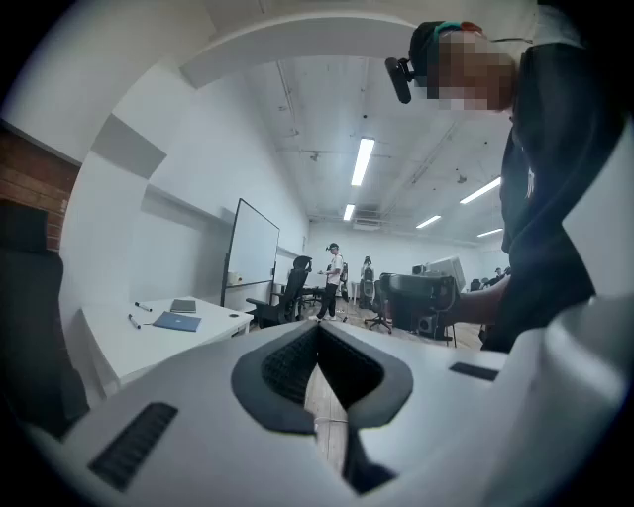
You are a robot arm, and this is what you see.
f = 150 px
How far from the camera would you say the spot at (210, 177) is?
Approx. 1.03 m.
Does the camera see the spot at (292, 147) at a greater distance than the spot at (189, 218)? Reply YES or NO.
YES.
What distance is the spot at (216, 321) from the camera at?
Approx. 0.68 m.
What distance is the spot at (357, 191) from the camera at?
Approx. 3.57 m.
